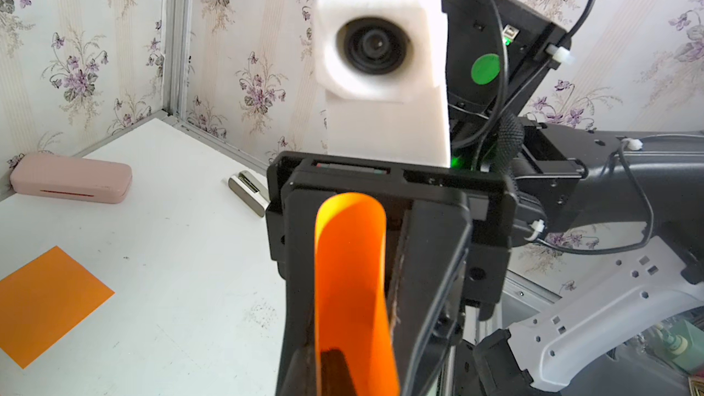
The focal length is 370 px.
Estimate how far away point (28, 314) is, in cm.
46.3
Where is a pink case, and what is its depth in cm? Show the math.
Location: (71, 177)
Edge pixels: (68, 199), (73, 156)
Size in pixels = √((73 - 68)² + (199 - 156)²) = 43 px
True size ≈ 7.2 cm
Distance = focal length · true size / size in pixels = 370 · 7.2 / 43 = 62.0 cm
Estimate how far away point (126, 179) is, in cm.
63.7
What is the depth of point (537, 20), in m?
0.18
